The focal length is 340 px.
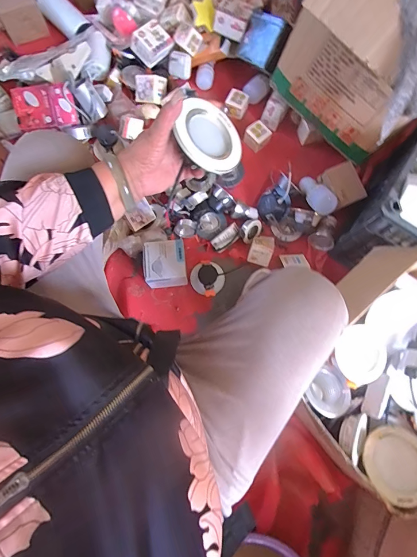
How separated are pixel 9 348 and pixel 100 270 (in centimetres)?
26.2

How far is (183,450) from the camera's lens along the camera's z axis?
0.27m

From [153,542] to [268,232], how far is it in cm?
78.1

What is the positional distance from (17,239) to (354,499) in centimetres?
86.6

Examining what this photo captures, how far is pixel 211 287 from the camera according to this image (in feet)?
2.85

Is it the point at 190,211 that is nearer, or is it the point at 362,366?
the point at 362,366

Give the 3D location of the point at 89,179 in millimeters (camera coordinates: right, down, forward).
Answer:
(-143, -119, 407)

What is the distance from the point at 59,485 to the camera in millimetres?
200

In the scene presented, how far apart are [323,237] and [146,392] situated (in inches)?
28.47

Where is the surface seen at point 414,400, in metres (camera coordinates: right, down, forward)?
(0.386, 0.228, 0.631)

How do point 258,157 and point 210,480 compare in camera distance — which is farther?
point 258,157

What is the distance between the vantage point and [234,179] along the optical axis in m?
0.94

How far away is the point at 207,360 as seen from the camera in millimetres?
436

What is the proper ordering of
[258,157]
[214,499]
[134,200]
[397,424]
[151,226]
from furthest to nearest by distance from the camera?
1. [258,157]
2. [151,226]
3. [397,424]
4. [134,200]
5. [214,499]

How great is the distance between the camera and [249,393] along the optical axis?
391 millimetres

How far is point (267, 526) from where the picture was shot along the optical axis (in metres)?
0.72

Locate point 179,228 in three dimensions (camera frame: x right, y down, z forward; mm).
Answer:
(-76, -130, 881)

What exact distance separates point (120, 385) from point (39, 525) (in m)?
0.10

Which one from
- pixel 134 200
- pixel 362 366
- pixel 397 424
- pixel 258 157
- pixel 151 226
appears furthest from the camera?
pixel 258 157

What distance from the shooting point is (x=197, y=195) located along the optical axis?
0.87 m

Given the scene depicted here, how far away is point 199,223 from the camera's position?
3.012 ft

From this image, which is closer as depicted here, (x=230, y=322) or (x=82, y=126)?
(x=230, y=322)

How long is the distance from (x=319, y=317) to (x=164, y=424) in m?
0.21
